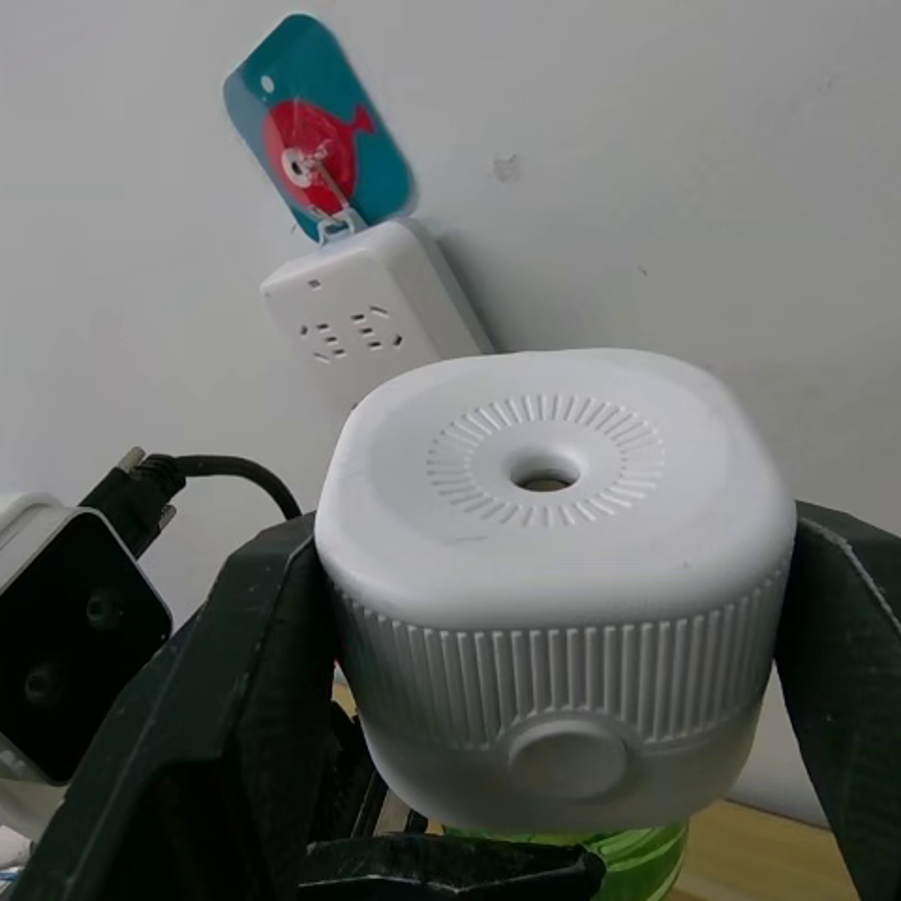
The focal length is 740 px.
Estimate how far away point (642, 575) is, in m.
0.072
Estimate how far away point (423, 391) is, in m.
0.109
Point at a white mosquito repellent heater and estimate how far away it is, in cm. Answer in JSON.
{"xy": [556, 530], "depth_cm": 7.9}
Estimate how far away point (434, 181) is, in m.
0.290
